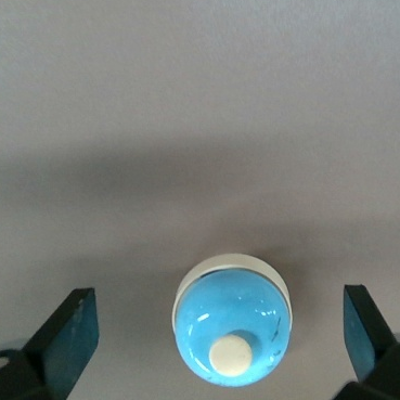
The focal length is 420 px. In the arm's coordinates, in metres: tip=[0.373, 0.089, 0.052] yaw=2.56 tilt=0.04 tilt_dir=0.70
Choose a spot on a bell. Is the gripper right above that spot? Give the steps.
Bell: at (232, 333)
Going straight down, the gripper lands at: (227, 235)
Error right in the picture ≈ 0.003 m
Error up in the picture ≈ -0.030 m
Picture right, in the arm's axes = (cos(yaw), sin(yaw)) = (cos(2.56), sin(2.56)) = (-0.836, 0.549)
Picture up, in the arm's axes = (-sin(yaw), cos(yaw)) = (-0.549, -0.836)
Move = error right * picture right + error up * picture up = 0.003 * (-0.836, 0.549) + (-0.030) * (-0.549, -0.836) = (0.014, 0.027) m
Goal = tip + move = (0.373, 0.089) + (0.014, 0.027) = (0.387, 0.116) m
Length of the move = sqrt(0.014^2 + 0.027^2) = 0.030 m
Lined up (within 0.02 m)? 0.030 >= 0.02, so no
